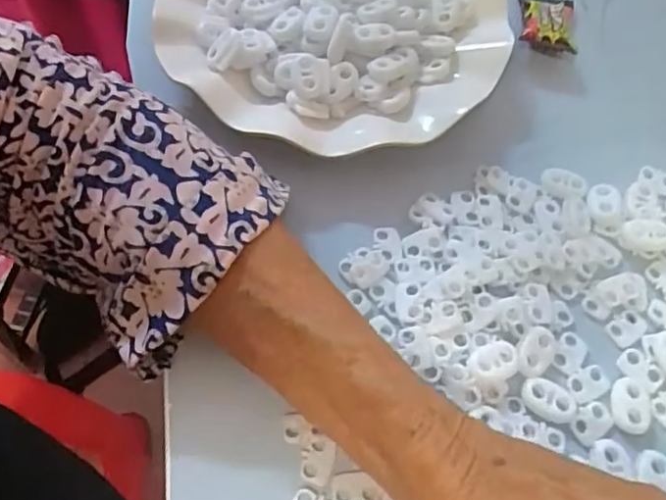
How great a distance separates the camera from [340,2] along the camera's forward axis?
0.32 m

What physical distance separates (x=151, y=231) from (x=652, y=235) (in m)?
0.23

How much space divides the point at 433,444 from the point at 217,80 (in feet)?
0.64

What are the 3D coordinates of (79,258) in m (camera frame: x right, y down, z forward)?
(-0.102, 0.003, 0.245)

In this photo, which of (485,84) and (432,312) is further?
(485,84)

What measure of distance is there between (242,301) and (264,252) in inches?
0.77

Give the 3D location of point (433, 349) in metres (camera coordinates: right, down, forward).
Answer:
(0.041, 0.041, 0.271)

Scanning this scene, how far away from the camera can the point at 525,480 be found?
0.19 m

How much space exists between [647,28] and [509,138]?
0.429 feet

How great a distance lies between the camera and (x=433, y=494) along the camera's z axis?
0.20m

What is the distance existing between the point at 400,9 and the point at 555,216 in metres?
0.13

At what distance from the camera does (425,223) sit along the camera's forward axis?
0.972ft

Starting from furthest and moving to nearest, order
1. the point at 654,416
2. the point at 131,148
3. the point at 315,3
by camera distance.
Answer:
the point at 315,3 > the point at 654,416 > the point at 131,148

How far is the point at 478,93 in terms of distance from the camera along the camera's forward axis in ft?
1.03

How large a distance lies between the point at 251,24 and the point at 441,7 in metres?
0.10

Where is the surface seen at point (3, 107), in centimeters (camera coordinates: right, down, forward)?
(-12.4, -5.3, 22.3)

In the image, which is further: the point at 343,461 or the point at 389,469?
the point at 343,461

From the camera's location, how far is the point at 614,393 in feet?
0.90

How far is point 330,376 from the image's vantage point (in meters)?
0.22

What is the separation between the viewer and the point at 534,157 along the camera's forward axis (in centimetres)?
32.1

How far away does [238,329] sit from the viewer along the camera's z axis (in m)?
0.23

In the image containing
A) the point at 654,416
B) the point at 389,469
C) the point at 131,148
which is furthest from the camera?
the point at 654,416

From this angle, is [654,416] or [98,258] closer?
[98,258]
